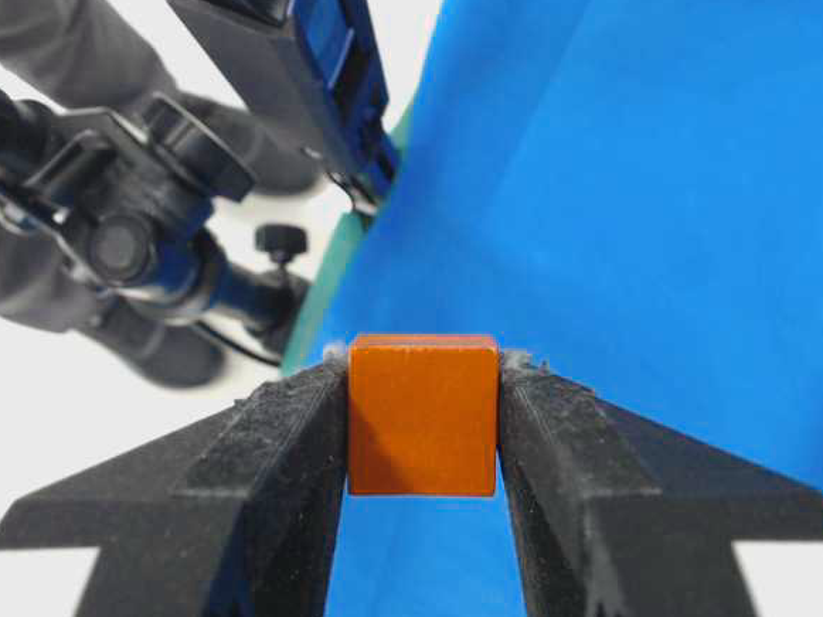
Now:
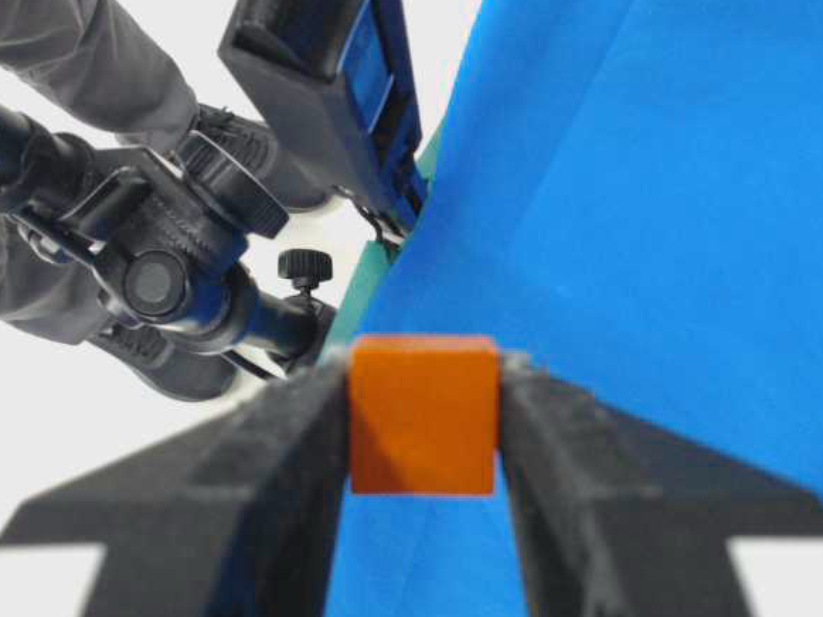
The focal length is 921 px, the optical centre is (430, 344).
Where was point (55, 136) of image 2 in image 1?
[18, 102]
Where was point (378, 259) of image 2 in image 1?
[353, 230]
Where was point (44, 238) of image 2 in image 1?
[8, 205]
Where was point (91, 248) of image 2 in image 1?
[56, 215]
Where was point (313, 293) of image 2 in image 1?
[289, 267]
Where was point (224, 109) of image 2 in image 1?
[206, 96]
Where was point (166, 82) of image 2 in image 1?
[148, 71]
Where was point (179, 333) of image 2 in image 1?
[146, 300]
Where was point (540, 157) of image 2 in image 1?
[515, 125]
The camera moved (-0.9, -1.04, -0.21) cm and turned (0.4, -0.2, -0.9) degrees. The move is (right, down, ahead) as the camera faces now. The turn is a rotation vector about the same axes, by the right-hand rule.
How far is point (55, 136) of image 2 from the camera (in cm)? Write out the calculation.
In image 1: (18, 102)
Lens distortion: small
With the camera's turn undone = (18, 102) rotated by (-0.4, 0.2, 0.9) degrees = (26, 103)
Disparity in y = 103 - 136 = -33 px
Pixels from centre = 103 - 344 = -241 px
Depth = (focal length * move down - pixels from centre * move ahead) / disparity = (921 * (-1.04) - (-241) * (-0.21)) / (-33) = (-957.84 - 50.61) / (-33) = -1008.45 / (-33) = 30.6 cm
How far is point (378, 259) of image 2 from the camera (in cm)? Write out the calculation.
In image 1: (353, 230)
Lens distortion: small
With the camera's turn undone = (353, 230) rotated by (-0.4, 0.2, 0.9) degrees = (358, 235)
Disparity in y = 235 - 259 = -24 px
Pixels from centre = 235 - 344 = -109 px
Depth = (focal length * move down - pixels from centre * move ahead) / disparity = (921 * (-1.04) - (-109) * (-0.21)) / (-24) = (-957.84 - 22.89) / (-24) = -980.73 / (-24) = 40.9 cm
